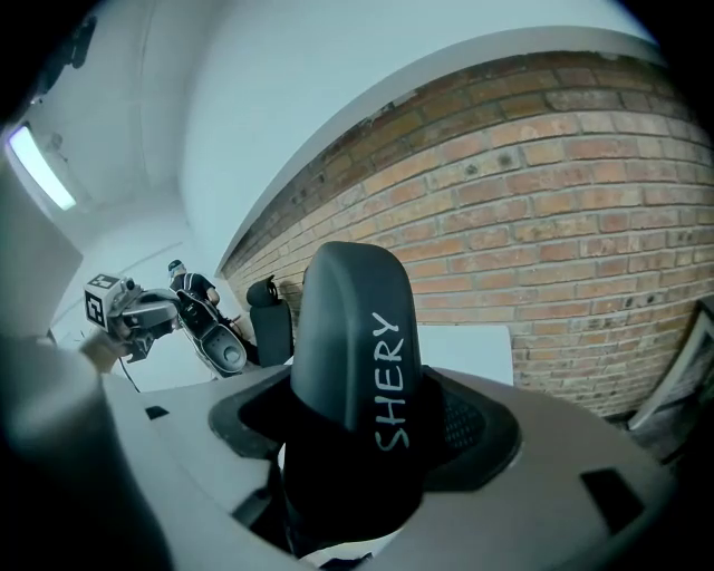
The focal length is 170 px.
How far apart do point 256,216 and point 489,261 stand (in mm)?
1040

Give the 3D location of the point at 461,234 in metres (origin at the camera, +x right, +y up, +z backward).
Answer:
(0.279, 0.138, -0.405)

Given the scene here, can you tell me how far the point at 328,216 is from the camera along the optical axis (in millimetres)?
624

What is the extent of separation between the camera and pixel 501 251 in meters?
0.361

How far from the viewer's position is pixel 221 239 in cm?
108.2

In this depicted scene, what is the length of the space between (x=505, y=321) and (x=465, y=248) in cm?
27.3

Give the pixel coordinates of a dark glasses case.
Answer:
[355,358]

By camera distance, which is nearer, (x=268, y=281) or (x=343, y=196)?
(x=343, y=196)

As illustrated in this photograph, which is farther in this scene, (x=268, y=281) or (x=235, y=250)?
(x=235, y=250)

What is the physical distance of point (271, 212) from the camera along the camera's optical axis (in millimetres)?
811

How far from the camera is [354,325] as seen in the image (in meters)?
0.091

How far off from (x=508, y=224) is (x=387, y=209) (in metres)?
0.335

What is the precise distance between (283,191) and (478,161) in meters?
0.751

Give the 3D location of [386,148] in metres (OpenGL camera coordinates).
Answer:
(0.080, 0.386, -0.396)

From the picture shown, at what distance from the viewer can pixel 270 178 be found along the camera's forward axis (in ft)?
1.623

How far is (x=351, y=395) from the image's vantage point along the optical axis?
0.081 meters

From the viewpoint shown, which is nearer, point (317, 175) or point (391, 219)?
point (391, 219)

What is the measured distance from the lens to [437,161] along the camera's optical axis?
1.141ft
